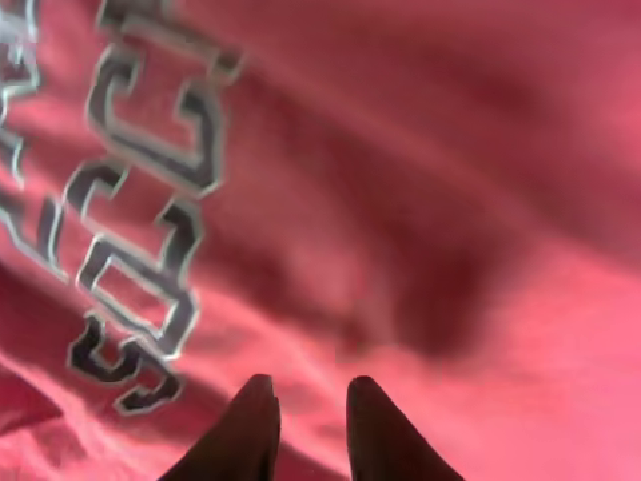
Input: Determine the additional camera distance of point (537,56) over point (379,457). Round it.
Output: Close to 2 cm.
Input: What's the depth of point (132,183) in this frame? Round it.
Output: About 14 cm from the camera.
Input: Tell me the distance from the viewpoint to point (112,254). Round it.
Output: That's 15 cm.
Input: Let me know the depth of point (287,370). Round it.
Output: Around 13 cm.
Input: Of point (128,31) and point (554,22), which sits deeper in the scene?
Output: That would be point (128,31).
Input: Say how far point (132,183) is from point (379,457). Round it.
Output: Roughly 12 cm.
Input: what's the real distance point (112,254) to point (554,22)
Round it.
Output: Estimated: 14 cm.
